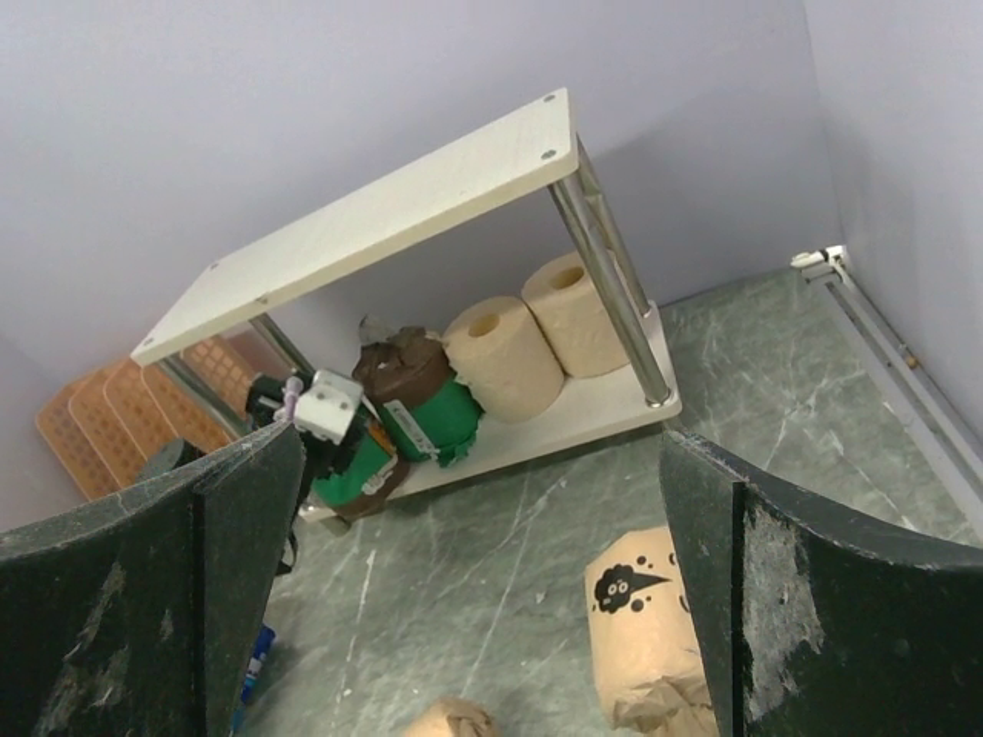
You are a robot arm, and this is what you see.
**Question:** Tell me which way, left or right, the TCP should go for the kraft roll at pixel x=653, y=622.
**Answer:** Right.

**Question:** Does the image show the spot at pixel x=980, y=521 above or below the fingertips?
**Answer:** Below.

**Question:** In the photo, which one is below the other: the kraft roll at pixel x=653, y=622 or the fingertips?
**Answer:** The kraft roll at pixel x=653, y=622.

